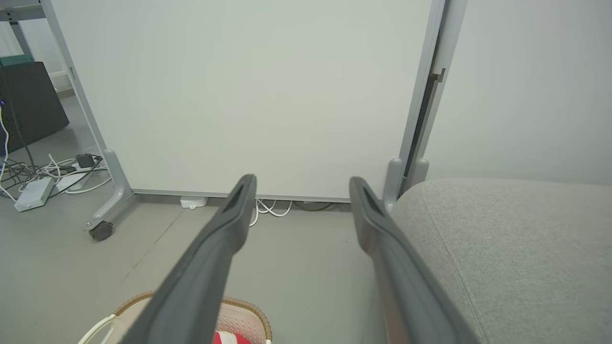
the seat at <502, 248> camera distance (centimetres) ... 27
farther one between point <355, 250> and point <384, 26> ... point <355, 250>
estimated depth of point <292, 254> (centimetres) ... 71
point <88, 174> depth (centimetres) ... 110
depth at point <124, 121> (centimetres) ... 73
